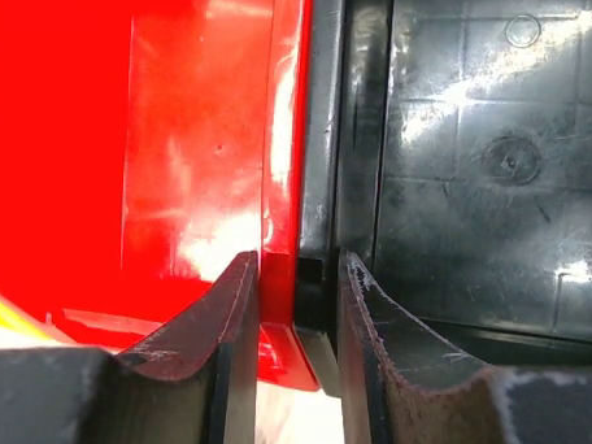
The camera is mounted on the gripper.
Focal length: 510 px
Question: Between the point at column 277, row 107 and the point at column 234, row 52, what's closest to the camera?
Answer: the point at column 277, row 107

Question: Please tell me the depth of the point at column 18, row 336 as seen from the camera. Give it in centimetres. Round it.
Answer: 27 cm

Question: How far away does the point at column 436, row 21 sit from the point where this was shot (centimetres)? Round it.
Answer: 20 cm

